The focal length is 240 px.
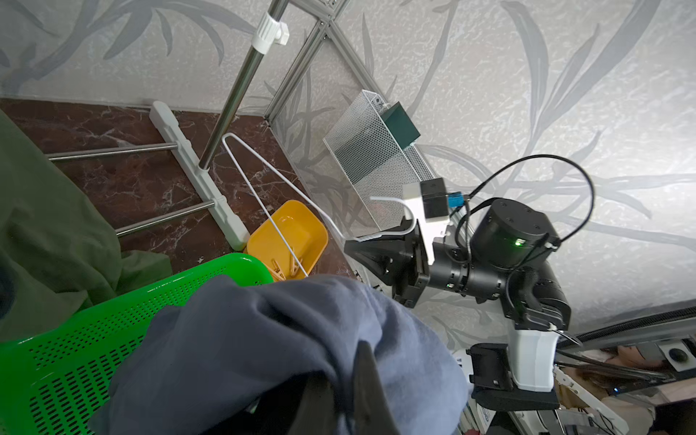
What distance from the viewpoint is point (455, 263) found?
1.005 ft

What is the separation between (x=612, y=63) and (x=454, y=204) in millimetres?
512

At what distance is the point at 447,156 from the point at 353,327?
654mm

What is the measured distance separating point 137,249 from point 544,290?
0.649 meters

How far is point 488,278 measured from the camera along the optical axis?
0.303 metres

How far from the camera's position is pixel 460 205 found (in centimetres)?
26.0

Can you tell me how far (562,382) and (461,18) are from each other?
36.99 inches

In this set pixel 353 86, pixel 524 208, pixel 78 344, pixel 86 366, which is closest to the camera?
pixel 524 208

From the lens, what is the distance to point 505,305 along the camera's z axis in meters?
0.311

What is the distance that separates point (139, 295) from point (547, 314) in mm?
544

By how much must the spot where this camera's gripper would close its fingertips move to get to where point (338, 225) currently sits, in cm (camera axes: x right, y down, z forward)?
(-3.0, -1.9, 81.8)

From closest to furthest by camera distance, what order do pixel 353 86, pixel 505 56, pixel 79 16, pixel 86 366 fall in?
pixel 86 366
pixel 79 16
pixel 505 56
pixel 353 86

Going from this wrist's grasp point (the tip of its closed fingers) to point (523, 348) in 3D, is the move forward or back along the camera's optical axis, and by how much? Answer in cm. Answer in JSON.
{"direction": "forward", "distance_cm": 27.3}

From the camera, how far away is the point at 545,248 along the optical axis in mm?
264

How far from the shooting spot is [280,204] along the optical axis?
2.475 ft

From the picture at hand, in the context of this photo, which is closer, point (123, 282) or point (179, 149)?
point (123, 282)

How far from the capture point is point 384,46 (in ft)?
2.208

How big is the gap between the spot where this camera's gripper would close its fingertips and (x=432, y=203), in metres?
0.189

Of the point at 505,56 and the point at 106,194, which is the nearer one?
the point at 106,194

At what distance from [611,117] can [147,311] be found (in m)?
0.902

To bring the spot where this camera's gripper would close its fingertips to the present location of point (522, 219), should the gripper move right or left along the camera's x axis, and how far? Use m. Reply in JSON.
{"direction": "right", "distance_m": 0.191}

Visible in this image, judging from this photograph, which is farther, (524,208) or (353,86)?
(353,86)

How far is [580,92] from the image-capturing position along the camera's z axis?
49.2cm

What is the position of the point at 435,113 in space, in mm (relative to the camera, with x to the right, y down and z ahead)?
(235, -255, 645)

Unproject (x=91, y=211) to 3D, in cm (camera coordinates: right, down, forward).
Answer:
(-41.6, -0.7, 39.6)

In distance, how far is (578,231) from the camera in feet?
1.664

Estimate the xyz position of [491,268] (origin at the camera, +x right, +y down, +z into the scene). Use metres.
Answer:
(0.176, 0.060, 0.297)
